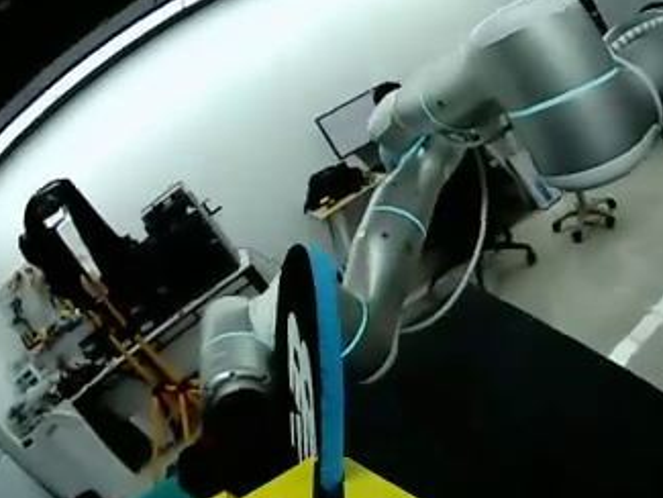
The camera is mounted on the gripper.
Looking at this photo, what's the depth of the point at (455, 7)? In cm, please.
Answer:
About 315.3 centimetres.
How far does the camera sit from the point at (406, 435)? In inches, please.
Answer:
28.3 inches.
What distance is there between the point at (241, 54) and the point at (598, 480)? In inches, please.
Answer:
approx 125.3 inches
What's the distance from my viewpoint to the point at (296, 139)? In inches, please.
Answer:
Approximately 121.9 inches.
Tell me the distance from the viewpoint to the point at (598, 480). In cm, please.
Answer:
The depth is 42.9 centimetres.
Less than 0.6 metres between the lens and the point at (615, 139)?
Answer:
Yes
